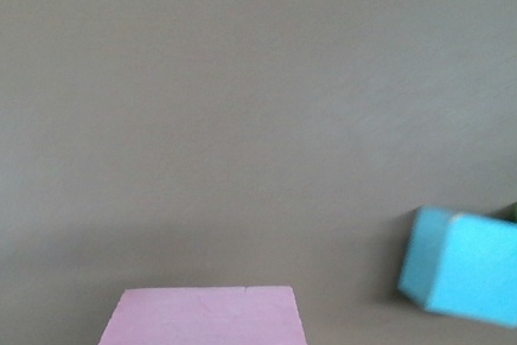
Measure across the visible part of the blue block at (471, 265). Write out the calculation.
Real span ≈ 6.2 cm
Endpoints: (461, 315), (482, 217)
Apparent span = √((482 - 461)² + (315 - 217)²) = 100 px
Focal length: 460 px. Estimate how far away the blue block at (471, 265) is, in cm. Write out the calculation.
Distance from the camera = focal length · real span / apparent span = 460 · 6.2 / 100 = 28.5 cm
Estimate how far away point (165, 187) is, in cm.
34.2
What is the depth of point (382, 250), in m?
0.339
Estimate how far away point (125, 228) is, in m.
0.347
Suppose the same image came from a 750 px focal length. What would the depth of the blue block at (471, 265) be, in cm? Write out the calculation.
Distance from the camera = focal length · real span / apparent span = 750 · 6.2 / 100 = 46.5 cm
